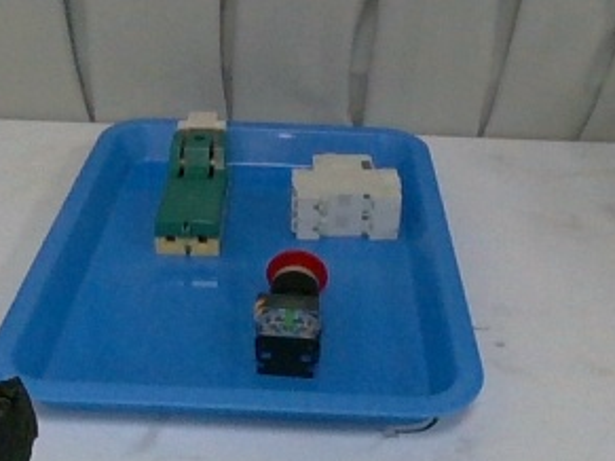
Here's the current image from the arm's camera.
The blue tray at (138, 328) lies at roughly 51.6 centimetres from the camera.
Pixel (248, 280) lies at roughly 56.3 centimetres from the camera.
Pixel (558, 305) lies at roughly 55.7 centimetres from the camera.
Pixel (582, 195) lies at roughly 67.8 centimetres from the camera.
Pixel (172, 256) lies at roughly 58.1 centimetres from the camera.
